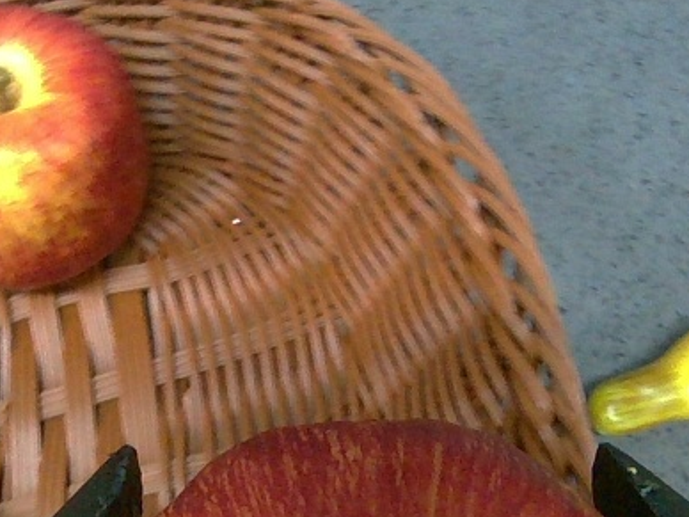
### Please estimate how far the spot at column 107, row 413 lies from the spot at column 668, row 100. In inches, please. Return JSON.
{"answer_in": 9}

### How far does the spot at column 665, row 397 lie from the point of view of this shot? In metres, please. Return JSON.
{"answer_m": 0.20}

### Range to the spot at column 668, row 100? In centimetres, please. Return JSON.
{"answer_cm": 28}

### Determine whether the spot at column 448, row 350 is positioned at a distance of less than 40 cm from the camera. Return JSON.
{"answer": true}

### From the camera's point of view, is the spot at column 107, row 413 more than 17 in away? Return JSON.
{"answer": false}

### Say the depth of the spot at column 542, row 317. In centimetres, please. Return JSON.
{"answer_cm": 15}

